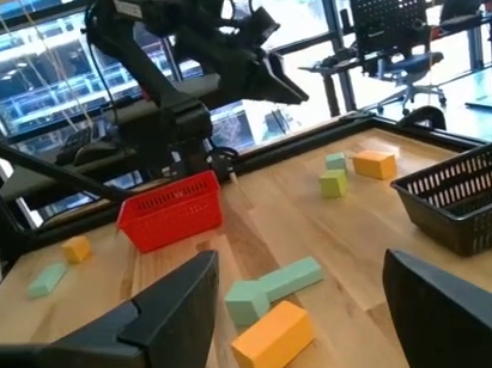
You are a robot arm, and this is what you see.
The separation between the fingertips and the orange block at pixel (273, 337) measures 210 mm.
